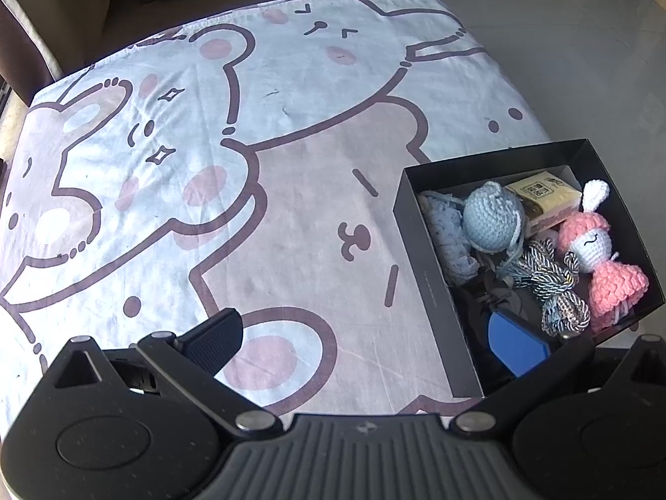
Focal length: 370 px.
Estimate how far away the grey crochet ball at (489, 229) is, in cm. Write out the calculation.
Physical size ≈ 5.3 cm
Edges: (473, 248), (518, 198)
Apparent size = √((518 - 473)² + (248 - 198)²) = 67 px
Depth = focal length × physical size / apparent size = 370 × 5.3 / 67 = 29.3 cm
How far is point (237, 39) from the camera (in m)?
0.455
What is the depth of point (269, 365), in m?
0.279
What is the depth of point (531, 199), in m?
0.310
